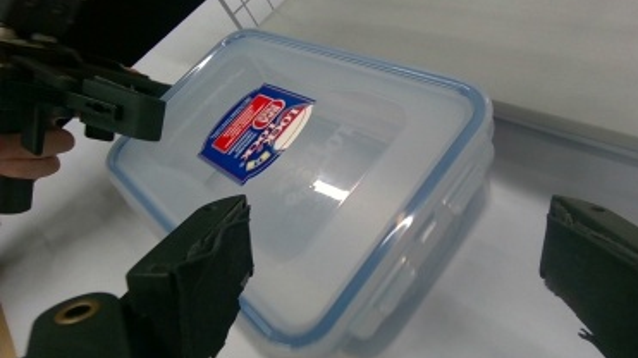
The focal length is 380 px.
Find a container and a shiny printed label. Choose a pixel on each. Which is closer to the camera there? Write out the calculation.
Container: pixel (344, 202), depth ≈ 13.7 cm
Shiny printed label: pixel (257, 129), depth ≈ 17.5 cm
Comparison: 13.7 < 17.5
Answer: container
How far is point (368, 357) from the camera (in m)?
0.172
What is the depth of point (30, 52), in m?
0.218
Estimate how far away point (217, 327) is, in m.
0.073
